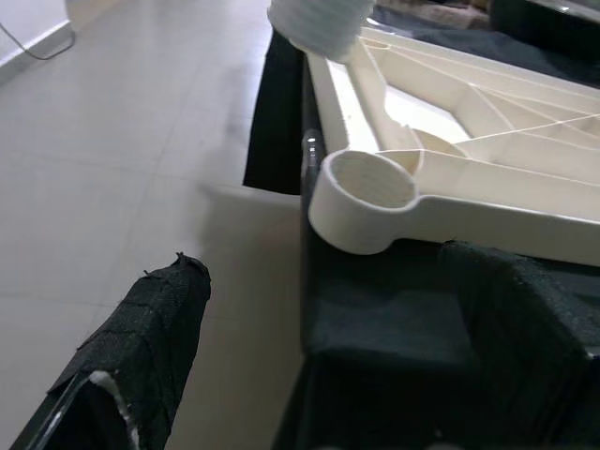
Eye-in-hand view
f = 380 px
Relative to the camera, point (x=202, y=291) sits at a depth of 96 mm.
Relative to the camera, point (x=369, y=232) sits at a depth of 216 mm.
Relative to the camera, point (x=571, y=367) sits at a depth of 61 mm.
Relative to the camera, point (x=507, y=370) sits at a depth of 75 mm.
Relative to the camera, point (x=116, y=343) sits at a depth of 64 mm.
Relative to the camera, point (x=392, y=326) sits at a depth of 202 mm.
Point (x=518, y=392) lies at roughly 72 mm from the camera.
